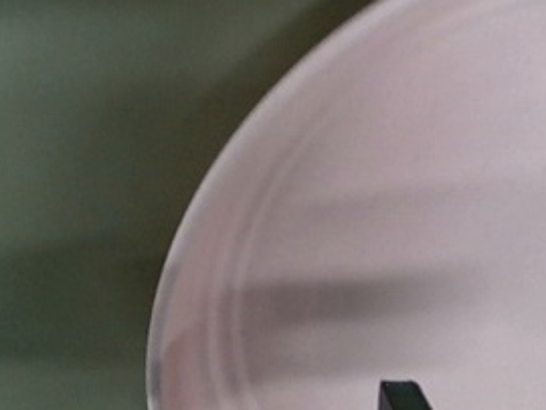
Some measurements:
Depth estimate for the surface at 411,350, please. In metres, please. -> 0.200 m
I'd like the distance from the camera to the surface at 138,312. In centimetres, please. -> 19.0 cm
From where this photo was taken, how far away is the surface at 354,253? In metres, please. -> 0.185 m
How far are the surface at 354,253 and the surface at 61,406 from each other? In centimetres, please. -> 8.3 cm
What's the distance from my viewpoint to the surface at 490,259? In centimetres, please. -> 19.1 cm
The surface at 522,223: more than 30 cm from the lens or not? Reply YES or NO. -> NO
